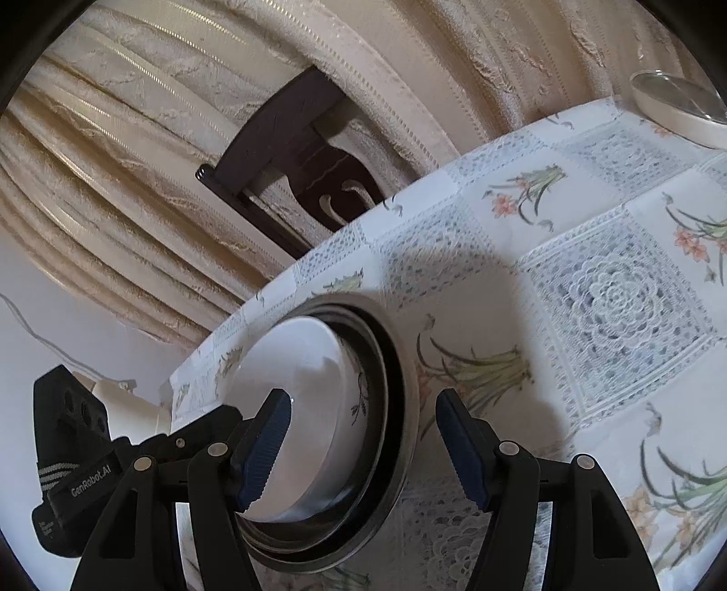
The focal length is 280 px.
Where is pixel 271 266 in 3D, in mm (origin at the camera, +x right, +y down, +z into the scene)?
(-255, -146, 719)

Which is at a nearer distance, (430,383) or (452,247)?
(430,383)

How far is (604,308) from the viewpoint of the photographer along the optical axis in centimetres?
10.5

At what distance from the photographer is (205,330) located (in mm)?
832

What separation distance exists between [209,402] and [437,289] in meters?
0.340

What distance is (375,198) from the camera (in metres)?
0.531

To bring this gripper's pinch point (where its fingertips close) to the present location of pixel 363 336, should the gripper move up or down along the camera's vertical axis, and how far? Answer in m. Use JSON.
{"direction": "up", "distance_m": 0.029}

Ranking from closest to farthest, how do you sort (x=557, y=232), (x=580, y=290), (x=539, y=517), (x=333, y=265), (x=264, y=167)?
(x=539, y=517) → (x=580, y=290) → (x=557, y=232) → (x=333, y=265) → (x=264, y=167)

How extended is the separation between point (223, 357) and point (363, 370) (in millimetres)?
332

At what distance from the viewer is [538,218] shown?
15.6 centimetres

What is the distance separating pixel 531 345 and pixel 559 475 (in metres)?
0.077

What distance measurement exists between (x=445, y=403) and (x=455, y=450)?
1.9 centimetres

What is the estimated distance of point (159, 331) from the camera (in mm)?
869

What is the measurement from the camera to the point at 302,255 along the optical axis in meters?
0.640

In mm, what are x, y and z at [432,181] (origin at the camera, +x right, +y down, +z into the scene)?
(66, -135, 243)

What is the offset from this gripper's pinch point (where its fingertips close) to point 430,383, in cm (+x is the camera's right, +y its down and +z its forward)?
(3.6, 0.0, 2.7)

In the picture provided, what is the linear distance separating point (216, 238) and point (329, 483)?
0.693 m

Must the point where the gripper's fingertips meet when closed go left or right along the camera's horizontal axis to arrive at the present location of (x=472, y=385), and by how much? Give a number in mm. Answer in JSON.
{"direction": "right", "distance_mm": 56}

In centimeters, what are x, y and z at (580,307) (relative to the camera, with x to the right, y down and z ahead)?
(11.3, -0.7, 11.5)

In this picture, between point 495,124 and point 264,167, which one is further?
point 264,167

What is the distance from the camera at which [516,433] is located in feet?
0.360

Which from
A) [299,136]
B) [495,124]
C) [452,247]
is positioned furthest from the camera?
[299,136]

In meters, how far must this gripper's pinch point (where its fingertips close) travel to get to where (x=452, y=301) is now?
0.086

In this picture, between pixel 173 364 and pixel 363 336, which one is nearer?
pixel 363 336

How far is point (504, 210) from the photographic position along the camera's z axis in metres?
0.180

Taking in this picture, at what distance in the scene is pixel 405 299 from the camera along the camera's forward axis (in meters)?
0.202

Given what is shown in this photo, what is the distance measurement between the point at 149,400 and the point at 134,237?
734mm
